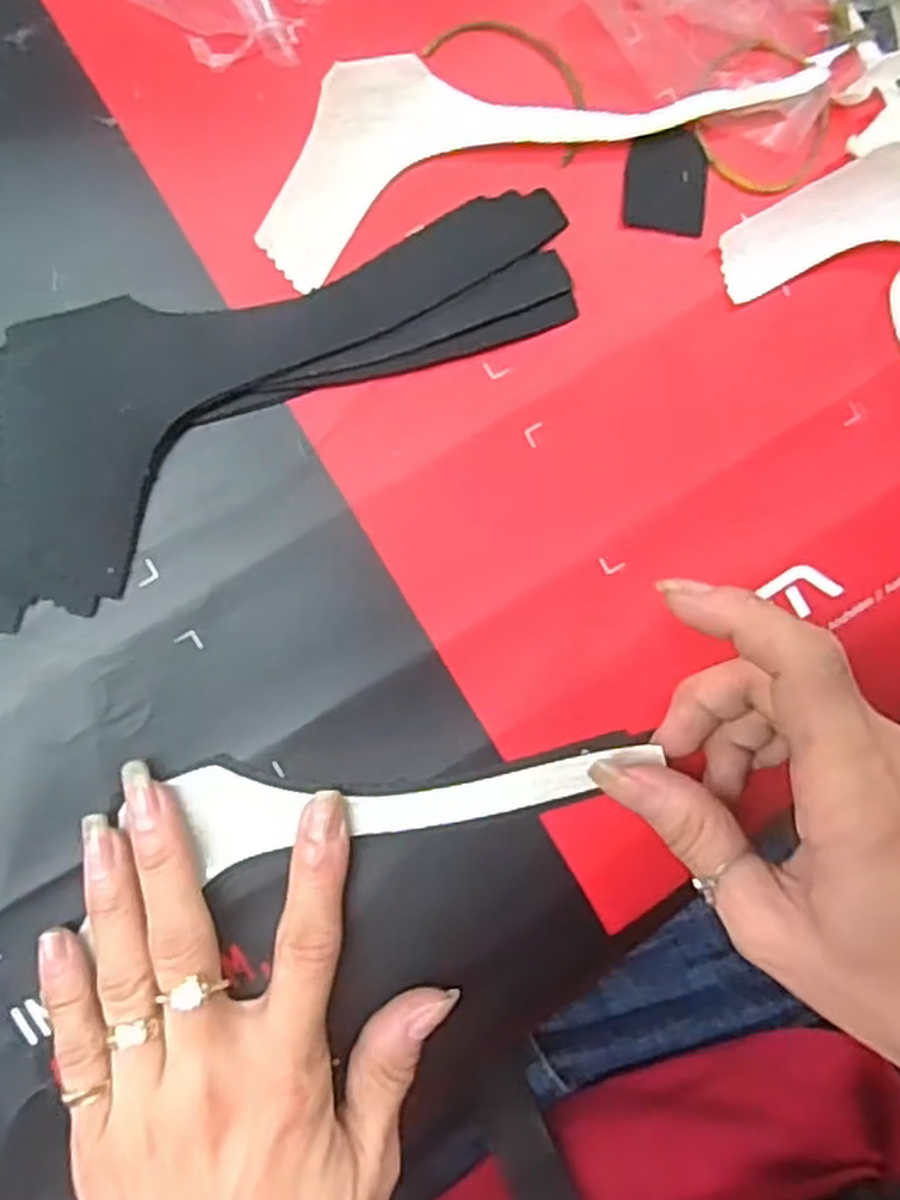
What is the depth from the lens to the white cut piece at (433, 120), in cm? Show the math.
Edges: (278, 270), (844, 49)
Physical span across the line of sight ≈ 18.7 cm
Apparent span = sqrt((844 - 278)^2 + (270 - 49)^2) = 608 px
Focal length ≈ 890 px
Depth = focal length * physical span / apparent span = 890 * 18.7 / 608 = 27.4 cm
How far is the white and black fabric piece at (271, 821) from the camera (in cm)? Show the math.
Edges: (198, 848), (661, 746)
Physical span across the line of sight ≈ 14.6 cm
Apparent span = sqrt((661 - 198)^2 + (848 - 746)^2) = 474 px
Depth = focal length * physical span / apparent span = 890 * 14.6 / 474 = 27.4 cm
